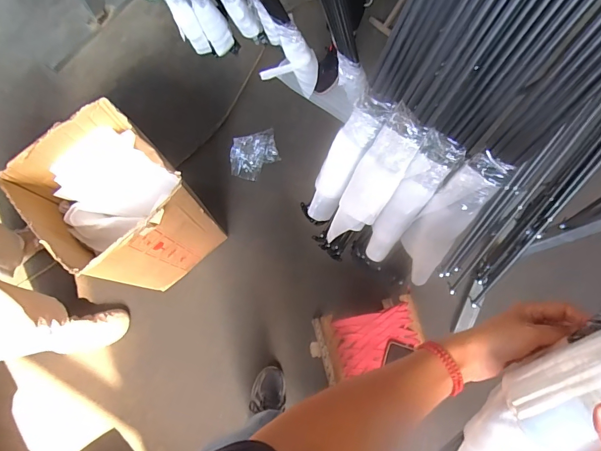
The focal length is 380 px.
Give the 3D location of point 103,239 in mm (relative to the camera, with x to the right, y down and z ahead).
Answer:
(-511, 36, 999)

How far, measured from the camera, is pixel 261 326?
49.87 inches

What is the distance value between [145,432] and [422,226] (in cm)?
108.2

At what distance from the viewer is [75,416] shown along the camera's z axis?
116.5 cm

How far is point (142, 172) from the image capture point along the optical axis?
1055 millimetres

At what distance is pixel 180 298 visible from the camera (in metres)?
1.271

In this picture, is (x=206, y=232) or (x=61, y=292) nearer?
(x=206, y=232)

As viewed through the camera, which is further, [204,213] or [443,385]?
[204,213]

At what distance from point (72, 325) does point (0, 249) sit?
28.3cm

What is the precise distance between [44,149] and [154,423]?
0.851 meters

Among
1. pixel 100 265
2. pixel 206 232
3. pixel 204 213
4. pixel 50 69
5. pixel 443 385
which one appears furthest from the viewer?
pixel 50 69

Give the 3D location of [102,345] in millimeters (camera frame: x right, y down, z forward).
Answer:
(-617, 373, 1199)

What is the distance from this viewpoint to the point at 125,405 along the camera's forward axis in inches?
46.89

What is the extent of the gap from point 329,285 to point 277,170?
0.451 m

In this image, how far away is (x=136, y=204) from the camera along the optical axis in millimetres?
1086

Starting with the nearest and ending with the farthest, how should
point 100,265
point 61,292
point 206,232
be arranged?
point 100,265, point 206,232, point 61,292

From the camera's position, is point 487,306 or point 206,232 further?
point 487,306

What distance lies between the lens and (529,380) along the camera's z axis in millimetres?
325

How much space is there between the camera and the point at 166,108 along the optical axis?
1507 millimetres

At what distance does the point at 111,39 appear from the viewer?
148.8 centimetres

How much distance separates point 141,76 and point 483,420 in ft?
4.900

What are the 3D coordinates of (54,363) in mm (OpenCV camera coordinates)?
(-735, 412, 1150)

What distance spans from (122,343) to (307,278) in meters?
0.631
